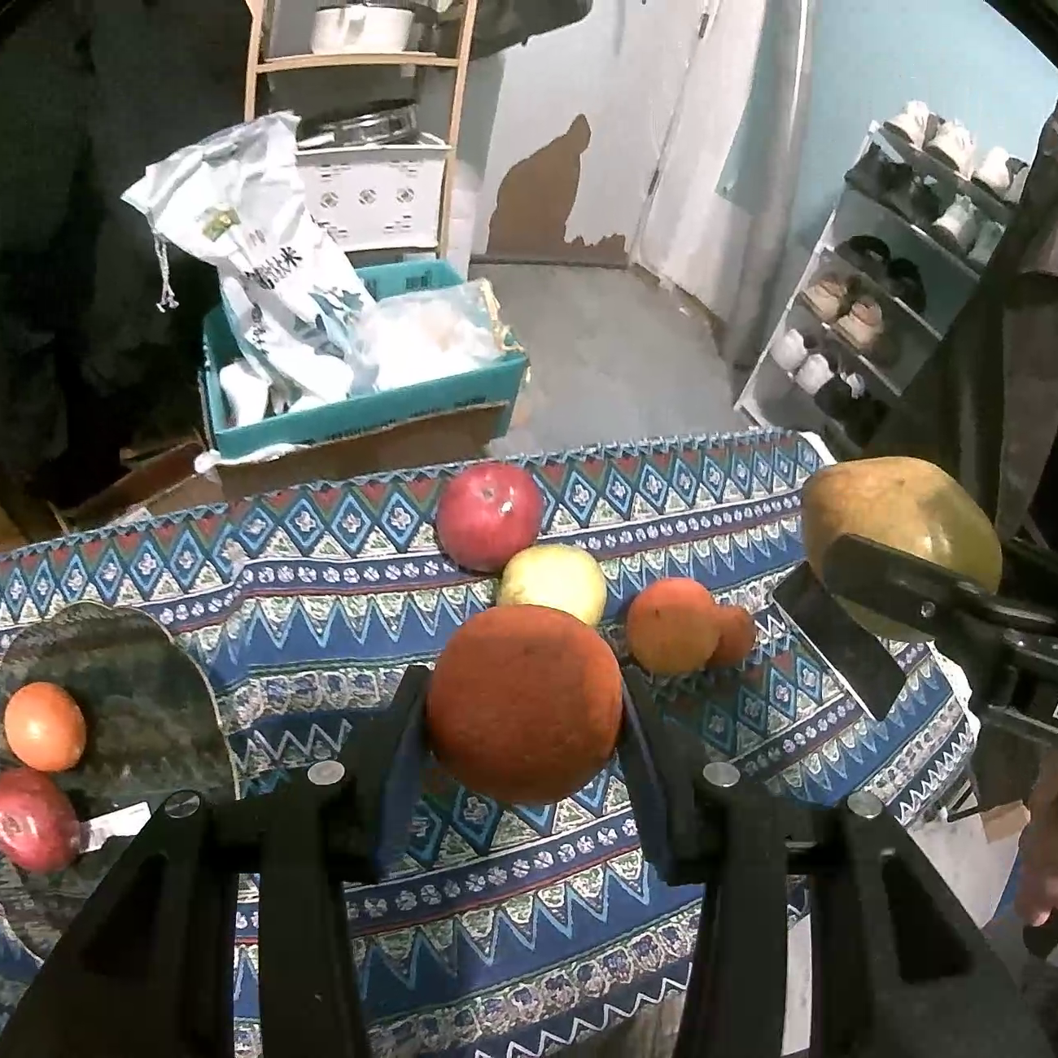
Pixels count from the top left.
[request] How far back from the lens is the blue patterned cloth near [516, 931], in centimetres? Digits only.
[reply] 21.5
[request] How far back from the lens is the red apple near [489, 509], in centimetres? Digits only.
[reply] 31.4
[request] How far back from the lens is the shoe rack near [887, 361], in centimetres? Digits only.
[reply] 81.2
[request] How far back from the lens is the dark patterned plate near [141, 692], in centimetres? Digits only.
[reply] 24.9
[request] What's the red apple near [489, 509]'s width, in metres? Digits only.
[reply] 0.069
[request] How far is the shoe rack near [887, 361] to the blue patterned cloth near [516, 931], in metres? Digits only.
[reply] 1.174
